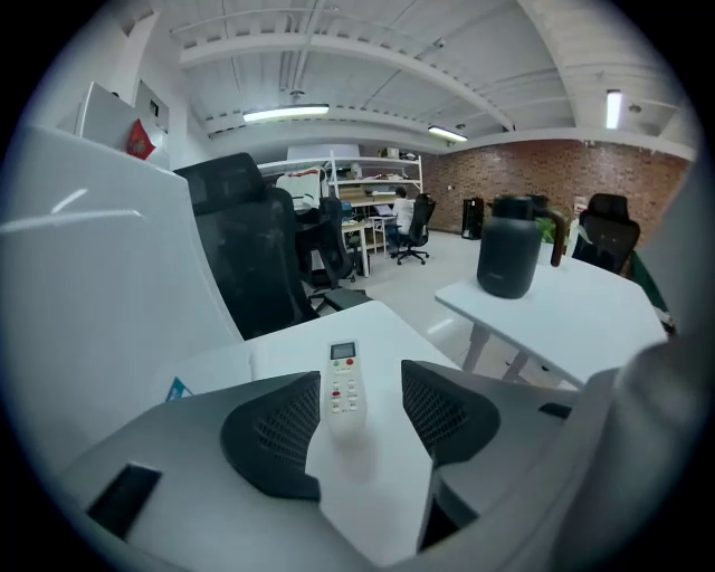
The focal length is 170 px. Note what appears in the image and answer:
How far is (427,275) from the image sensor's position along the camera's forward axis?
2.367 m

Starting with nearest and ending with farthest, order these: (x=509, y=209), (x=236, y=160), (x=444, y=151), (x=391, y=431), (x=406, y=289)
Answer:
1. (x=391, y=431)
2. (x=509, y=209)
3. (x=236, y=160)
4. (x=406, y=289)
5. (x=444, y=151)

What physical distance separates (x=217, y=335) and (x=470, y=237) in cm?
530.6

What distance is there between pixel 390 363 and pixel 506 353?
4.660 ft

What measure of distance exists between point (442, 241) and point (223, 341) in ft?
15.107

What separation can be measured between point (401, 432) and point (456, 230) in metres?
5.499

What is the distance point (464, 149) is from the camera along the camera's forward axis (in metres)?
3.364

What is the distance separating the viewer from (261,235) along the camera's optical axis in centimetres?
49.7

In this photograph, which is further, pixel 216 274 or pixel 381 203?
pixel 381 203

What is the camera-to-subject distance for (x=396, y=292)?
2021 mm

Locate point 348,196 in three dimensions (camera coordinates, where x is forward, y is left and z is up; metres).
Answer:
(2.825, 0.222, 1.572)

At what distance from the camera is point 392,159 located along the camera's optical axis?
284.7 cm

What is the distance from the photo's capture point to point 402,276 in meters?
2.406

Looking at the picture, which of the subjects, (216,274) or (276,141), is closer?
(216,274)

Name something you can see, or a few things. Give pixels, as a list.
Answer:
- remote (344, 382)

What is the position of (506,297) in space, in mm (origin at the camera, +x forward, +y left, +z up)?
(304, -323, -31)

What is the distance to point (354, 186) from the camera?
2.875 m

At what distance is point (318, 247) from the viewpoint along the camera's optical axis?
1263 millimetres
